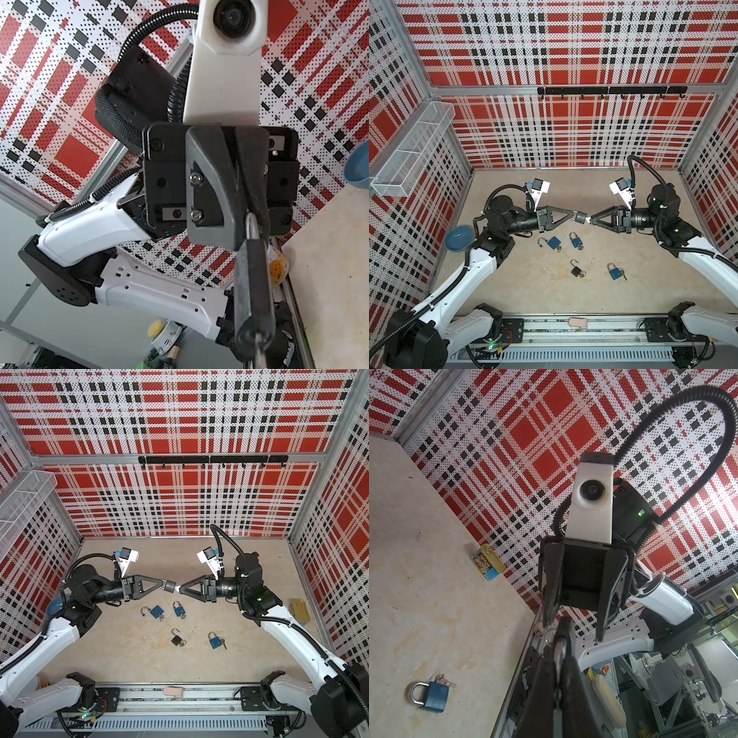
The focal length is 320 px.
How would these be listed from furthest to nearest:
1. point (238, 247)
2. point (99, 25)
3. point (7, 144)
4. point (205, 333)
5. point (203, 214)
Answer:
point (7, 144)
point (99, 25)
point (205, 333)
point (203, 214)
point (238, 247)

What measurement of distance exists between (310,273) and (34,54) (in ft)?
2.188

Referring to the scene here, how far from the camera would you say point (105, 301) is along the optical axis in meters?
0.497

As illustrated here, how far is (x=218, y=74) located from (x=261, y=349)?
0.147 metres

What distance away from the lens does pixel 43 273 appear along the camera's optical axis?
1.545 feet

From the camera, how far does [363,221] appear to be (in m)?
0.547

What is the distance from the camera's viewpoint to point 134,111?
0.268 m

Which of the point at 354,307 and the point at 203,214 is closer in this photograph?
the point at 203,214

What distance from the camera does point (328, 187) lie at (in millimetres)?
733

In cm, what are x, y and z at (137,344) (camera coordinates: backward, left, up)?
(-100.1, 13.6, -46.8)

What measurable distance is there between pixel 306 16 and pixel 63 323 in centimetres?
98.6

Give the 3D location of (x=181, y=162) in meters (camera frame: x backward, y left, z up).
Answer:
(-0.204, 0.000, 0.012)

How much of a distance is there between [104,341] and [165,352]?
0.237 metres

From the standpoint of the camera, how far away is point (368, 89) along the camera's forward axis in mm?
643

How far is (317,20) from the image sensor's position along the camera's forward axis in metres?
0.612

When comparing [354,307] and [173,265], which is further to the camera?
[173,265]

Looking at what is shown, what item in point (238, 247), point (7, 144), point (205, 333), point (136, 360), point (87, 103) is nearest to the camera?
point (238, 247)

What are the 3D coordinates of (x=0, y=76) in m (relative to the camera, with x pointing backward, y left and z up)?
(-0.723, 0.346, 0.193)

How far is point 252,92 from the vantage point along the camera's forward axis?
200 millimetres

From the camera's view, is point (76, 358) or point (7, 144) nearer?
point (7, 144)

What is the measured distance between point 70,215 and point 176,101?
269 millimetres

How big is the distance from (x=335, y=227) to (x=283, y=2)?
1.373ft

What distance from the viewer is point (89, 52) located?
2.243 feet
